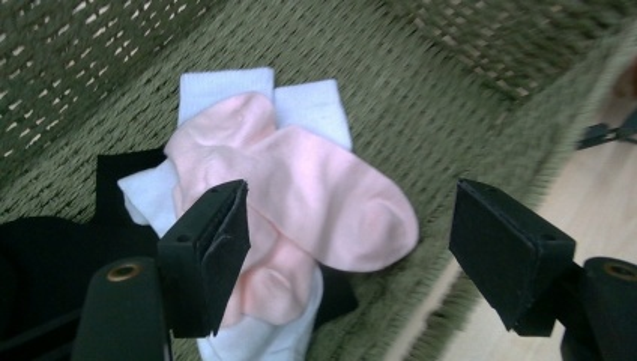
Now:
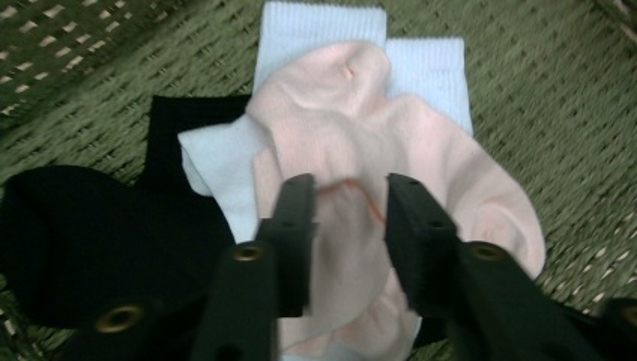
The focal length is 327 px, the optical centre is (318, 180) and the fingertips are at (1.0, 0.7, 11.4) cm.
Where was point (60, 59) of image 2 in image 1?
[22, 138]
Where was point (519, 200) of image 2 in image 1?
[394, 193]
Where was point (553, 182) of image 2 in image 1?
[425, 175]
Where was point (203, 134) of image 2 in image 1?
[136, 177]
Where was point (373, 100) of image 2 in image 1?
[258, 133]
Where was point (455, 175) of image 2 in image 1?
[337, 180]
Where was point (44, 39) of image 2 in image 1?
[9, 125]
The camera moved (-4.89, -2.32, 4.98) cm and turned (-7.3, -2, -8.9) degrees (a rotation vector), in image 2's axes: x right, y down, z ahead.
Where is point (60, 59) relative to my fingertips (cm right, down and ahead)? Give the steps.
Same point in image 1: (22, 138)
Lens distortion: small, but the shift is too small to rely on once the turn is undone
Depth by eye ≈ 16.7 cm
Right of the camera ≈ -13.3 cm
Down from the camera ≈ -6.3 cm
Offset = (right, down, depth) − fingertips = (-13.3, -6.3, 16.7) − (1.0, 0.7, 11.4) = (-14.3, -7.0, 5.3) cm
Is that point where the fingertips would close? no
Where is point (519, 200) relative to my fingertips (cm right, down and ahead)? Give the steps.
Same point in image 1: (394, 193)
Lens distortion: small
Without the rotation = (394, 193) rotated by (7.3, 2, 8.9) degrees = (406, 164)
Disparity in x = 406 − 519 = -113 px
Pixels from centre = 406 − 318 = 88 px
Depth = (focal length × move right − pixels from centre × move ahead) / disparity = (327 × (-4.89) − 88 × 4.98) / (-113) = (-1599.03 − 438.24) / (-113) = -2037.27 / (-113) = 18.0 cm
Right of the camera = (x − centre x) × depth / focal length = (519 − 318) × 18.0 / 327 = 11.1 cm
Down from the camera = (y − centre y) × depth / focal length = (200 − 180) × 18.0 / 327 = 1.1 cm
Offset = (right, down, depth) − fingertips = (11.1, 1.1, 18.0) − (1.0, 0.7, 11.4) = (10.1, 0.4, 6.6) cm
Is that point where the fingertips would close? no
